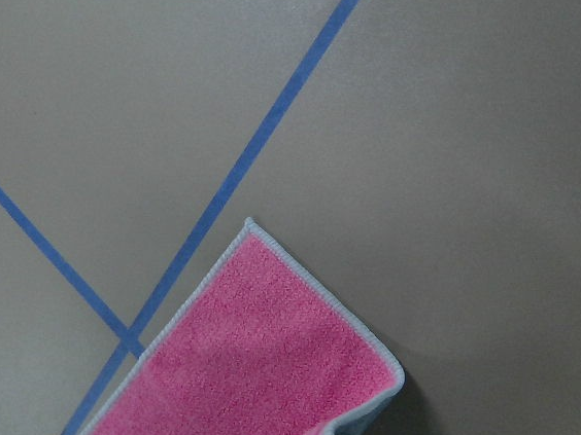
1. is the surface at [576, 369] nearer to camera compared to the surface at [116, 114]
yes
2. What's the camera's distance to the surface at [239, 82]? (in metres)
0.307
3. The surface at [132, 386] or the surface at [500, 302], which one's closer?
surface at [500, 302]
